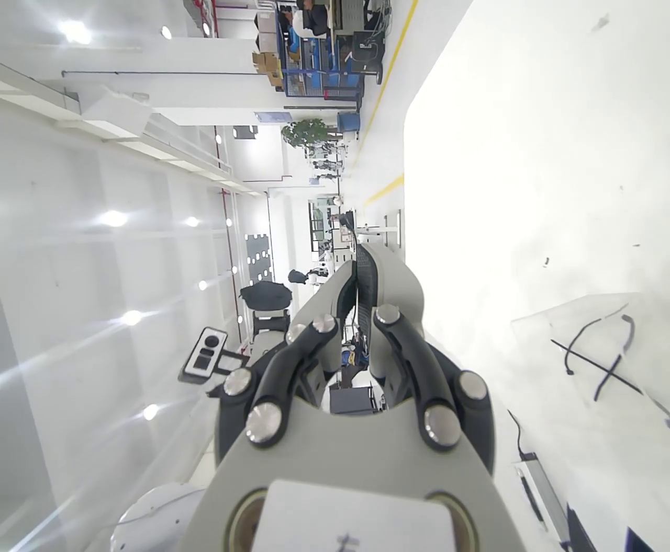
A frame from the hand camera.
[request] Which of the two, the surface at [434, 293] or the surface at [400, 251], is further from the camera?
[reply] The surface at [400, 251].
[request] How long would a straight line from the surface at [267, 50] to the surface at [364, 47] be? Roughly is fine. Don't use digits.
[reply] One hundred ninety-five centimetres.
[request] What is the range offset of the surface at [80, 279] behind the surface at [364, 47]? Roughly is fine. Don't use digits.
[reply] Fifty-two centimetres.
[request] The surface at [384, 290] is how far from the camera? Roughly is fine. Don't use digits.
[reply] Ten centimetres.
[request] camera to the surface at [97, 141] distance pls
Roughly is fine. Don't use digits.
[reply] Four hundred nineteen centimetres.
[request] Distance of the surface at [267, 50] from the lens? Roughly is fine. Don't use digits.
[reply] Three hundred ninety-nine centimetres.
